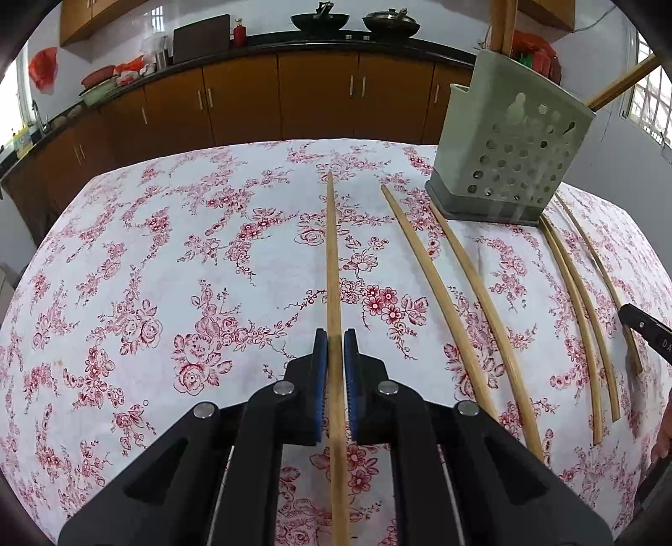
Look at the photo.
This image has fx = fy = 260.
Prompt: Depth estimate for the surface at (419, 331), please. (in cm)
Response: The surface at (419, 331) sits about 14cm away.

Prompt: Depth ordering question: the surface at (455, 118) in front of the surface at (180, 318) relative to the camera?
Response: no

Prompt: What's the range from the camera to the surface at (469, 103), in cm?
Response: It's 13cm away.

Prompt: How much distance separates the camera from the surface at (531, 274), in cm?
Response: Depth: 16cm.

Prompt: how far away is the surface at (471, 214) from the camera in this shot
(in cm)
Response: About 20cm from the camera.

Prompt: how far away is the surface at (471, 214) from the surface at (419, 331)
(in cm)
Response: Just about 13cm.

